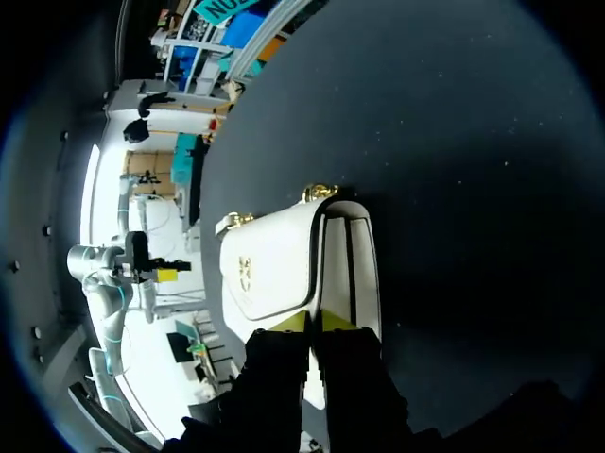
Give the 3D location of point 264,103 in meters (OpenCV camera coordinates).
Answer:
(-0.082, -0.221, 0.277)

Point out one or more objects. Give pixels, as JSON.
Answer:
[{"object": "bag", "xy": [285, 269]}]

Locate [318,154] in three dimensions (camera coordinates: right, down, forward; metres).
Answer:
(0.005, -0.076, 0.179)

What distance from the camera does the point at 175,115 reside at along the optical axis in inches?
89.30

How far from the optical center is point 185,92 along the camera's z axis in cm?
219.4

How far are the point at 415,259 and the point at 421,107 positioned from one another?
10.1 centimetres

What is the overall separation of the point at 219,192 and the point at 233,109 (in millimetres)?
235

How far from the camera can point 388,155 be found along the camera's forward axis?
4.84 inches

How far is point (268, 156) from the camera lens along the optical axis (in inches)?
10.01

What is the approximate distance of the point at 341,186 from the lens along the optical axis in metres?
0.158

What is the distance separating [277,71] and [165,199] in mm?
3055

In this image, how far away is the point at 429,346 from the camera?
99 mm

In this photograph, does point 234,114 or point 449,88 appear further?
point 234,114

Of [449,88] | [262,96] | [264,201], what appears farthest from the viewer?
[262,96]

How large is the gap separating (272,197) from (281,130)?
8.9cm

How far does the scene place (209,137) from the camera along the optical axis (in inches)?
104.41

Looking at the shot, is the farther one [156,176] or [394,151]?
[156,176]

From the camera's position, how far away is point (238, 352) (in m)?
0.415
